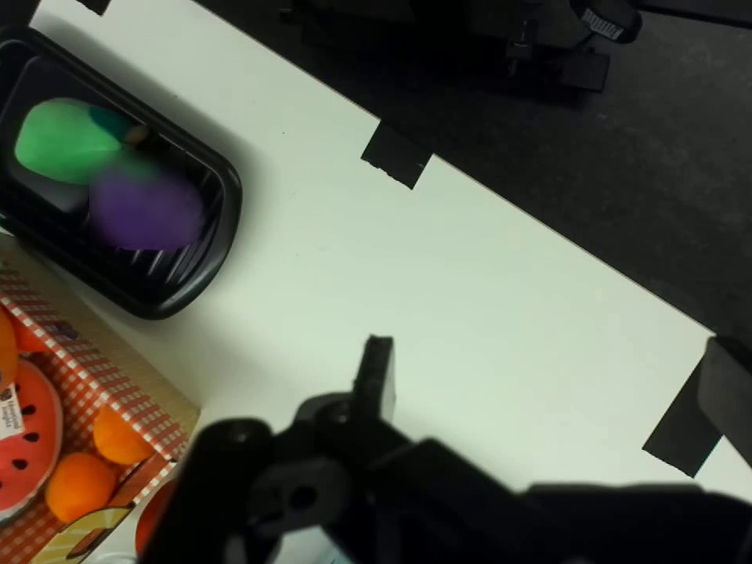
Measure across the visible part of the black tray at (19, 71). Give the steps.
True span ~ 14.7 cm
Edge pixels: (37, 248), (137, 99)
Apparent span = sqrt((137 - 37)**2 + (248 - 99)**2) = 179 px
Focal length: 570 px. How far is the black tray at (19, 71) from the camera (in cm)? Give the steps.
Distance = focal length * true span / apparent span = 570 * 14.7 / 179 = 46.8 cm
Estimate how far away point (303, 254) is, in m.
0.48
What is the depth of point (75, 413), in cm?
50.6
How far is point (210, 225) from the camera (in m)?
0.46
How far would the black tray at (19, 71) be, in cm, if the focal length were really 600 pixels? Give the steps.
Distance = focal length * true span / apparent span = 600 * 14.7 / 179 = 49.3 cm
